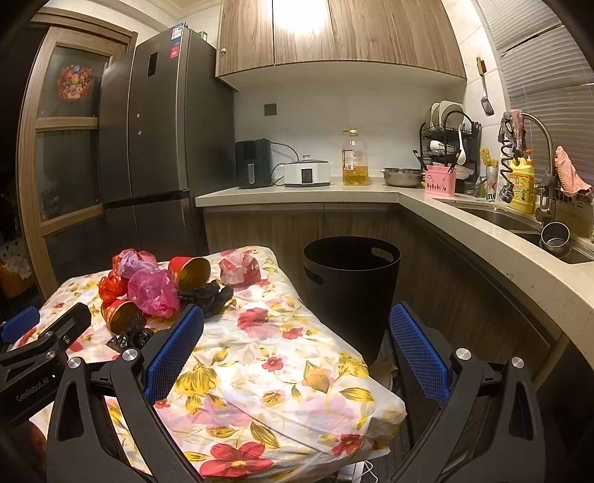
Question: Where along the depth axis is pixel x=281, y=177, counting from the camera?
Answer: 58.1 inches

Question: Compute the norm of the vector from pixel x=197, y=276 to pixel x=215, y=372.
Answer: 7.6 inches

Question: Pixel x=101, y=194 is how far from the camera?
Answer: 41.9 inches

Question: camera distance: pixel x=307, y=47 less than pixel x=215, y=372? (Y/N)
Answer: N

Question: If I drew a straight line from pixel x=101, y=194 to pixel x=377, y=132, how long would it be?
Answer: 74.2 inches

